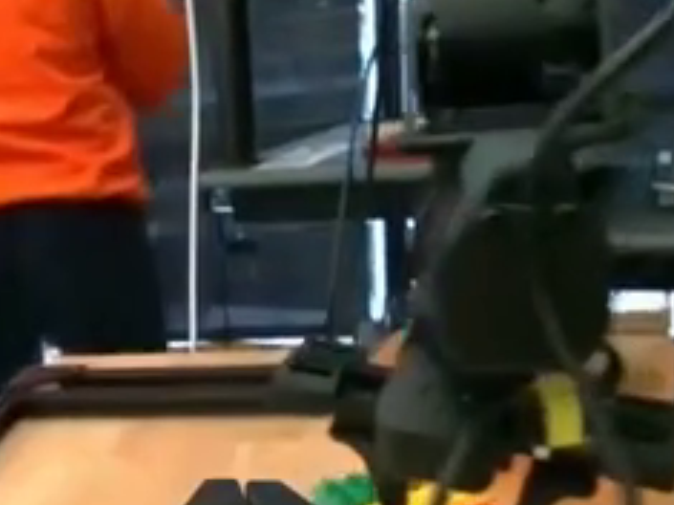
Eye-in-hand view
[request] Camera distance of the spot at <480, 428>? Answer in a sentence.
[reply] From the viewpoint of this photo, the spot at <480, 428> is 0.37 meters away.
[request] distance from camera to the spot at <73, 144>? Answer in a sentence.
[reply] The spot at <73, 144> has a depth from the camera of 1.28 meters.
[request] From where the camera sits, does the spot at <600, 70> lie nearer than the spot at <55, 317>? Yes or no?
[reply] Yes
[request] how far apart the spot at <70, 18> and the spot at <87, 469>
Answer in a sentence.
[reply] A string stretched from the spot at <70, 18> to the spot at <87, 469> would measure 0.80 meters.
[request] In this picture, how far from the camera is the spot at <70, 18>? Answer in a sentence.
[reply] The spot at <70, 18> has a depth from the camera of 1.26 meters.
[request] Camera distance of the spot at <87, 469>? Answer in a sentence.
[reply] The range from the camera to the spot at <87, 469> is 0.65 meters.
